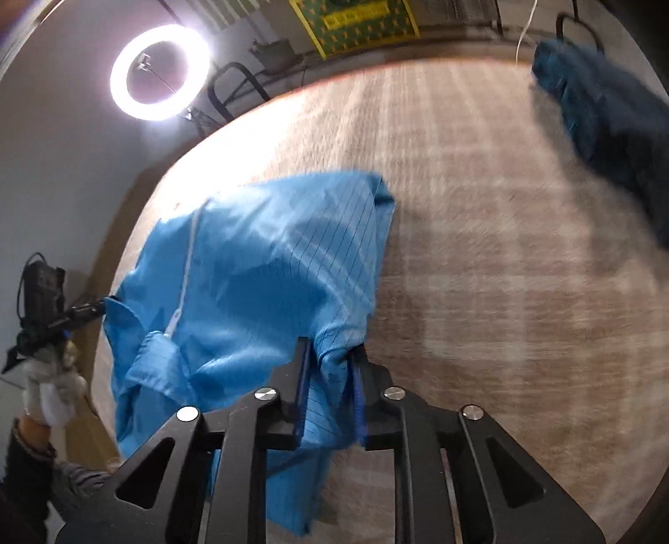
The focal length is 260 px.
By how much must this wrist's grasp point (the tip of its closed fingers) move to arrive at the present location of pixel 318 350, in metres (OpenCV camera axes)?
(-0.006, -0.005, -0.023)

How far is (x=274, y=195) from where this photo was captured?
177 mm

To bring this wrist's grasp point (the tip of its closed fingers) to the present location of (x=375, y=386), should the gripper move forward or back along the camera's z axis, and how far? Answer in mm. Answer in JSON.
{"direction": "back", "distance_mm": 48}

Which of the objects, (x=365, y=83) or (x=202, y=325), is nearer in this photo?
(x=202, y=325)

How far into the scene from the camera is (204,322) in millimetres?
173

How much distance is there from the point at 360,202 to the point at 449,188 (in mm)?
72

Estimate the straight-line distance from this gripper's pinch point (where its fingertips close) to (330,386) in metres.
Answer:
0.03

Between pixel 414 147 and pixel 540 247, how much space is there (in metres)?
0.13

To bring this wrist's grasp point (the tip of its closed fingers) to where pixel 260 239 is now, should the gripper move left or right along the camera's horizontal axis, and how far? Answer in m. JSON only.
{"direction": "left", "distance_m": 0.043}

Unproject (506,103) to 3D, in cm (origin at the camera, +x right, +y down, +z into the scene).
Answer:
(18.8, -18.5, 17.4)

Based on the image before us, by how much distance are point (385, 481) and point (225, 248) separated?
0.18 m

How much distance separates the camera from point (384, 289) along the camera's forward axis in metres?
0.16

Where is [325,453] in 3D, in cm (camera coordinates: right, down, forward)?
(-0.2, 10.1, 12.3)

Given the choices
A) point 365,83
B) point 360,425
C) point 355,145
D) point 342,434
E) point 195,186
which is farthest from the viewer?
point 195,186

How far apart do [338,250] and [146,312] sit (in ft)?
0.72

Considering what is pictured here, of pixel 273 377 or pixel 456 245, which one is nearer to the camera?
pixel 273 377

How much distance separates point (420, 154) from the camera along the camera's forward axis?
189mm

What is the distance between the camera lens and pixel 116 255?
1486 mm

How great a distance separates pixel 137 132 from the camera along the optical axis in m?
1.55

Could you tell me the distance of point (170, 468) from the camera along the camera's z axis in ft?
0.13

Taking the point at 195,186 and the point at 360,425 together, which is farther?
the point at 195,186

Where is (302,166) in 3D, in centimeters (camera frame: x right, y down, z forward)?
(-2.8, -11.4, 24.6)

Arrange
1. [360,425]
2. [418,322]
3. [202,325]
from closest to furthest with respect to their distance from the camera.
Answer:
[360,425]
[418,322]
[202,325]

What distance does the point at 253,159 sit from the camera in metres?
0.30

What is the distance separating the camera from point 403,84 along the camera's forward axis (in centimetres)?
25.0

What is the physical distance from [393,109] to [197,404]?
0.33m
